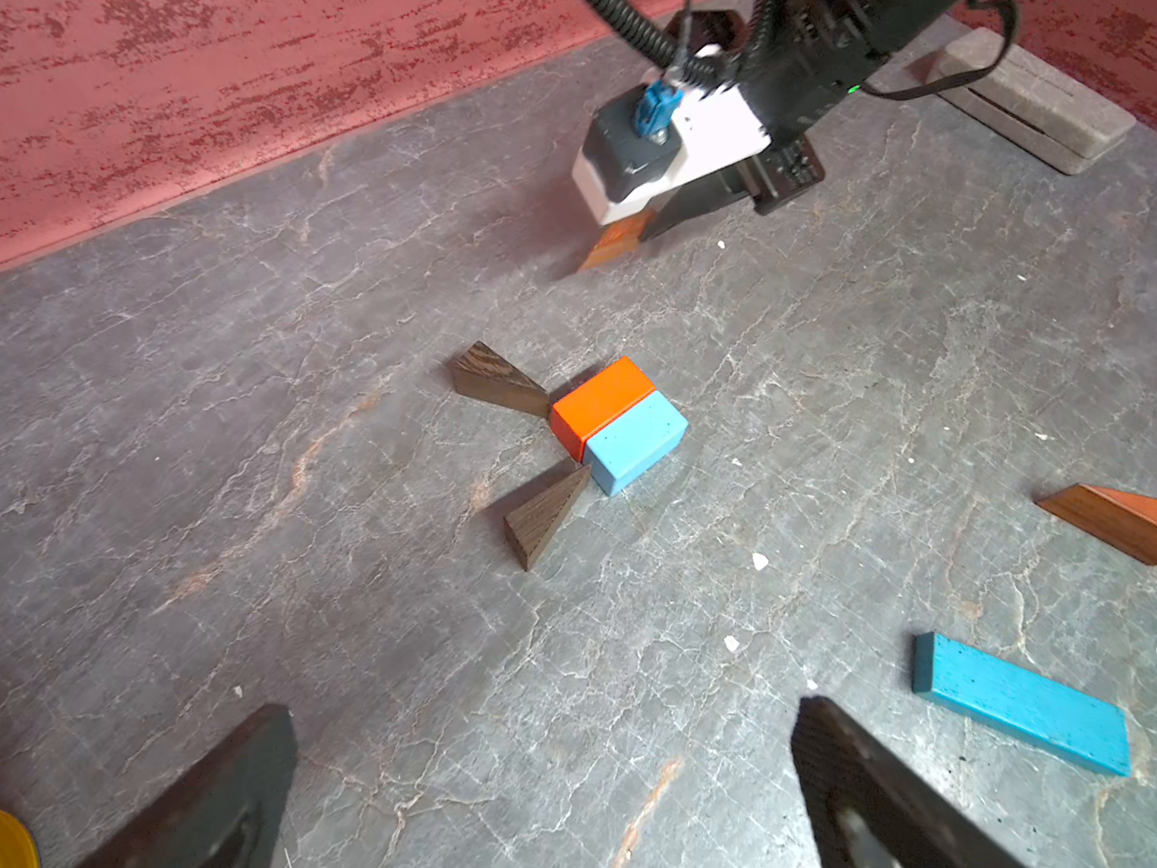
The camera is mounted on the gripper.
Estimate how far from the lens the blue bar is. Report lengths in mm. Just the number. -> 254
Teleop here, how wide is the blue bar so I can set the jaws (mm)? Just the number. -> 33
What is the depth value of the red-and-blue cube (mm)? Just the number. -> 304
